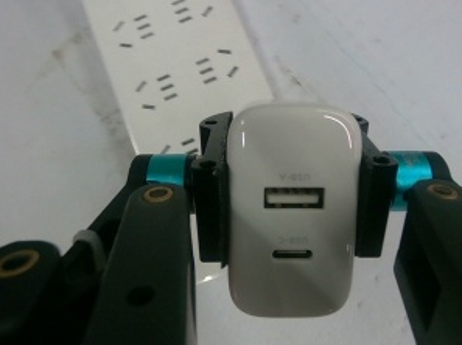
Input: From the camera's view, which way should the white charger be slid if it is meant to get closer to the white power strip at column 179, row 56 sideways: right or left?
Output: left
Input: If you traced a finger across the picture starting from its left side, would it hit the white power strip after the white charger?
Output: no
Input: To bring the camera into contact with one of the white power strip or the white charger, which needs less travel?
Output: the white charger
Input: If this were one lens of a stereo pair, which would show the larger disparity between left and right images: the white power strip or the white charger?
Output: the white charger
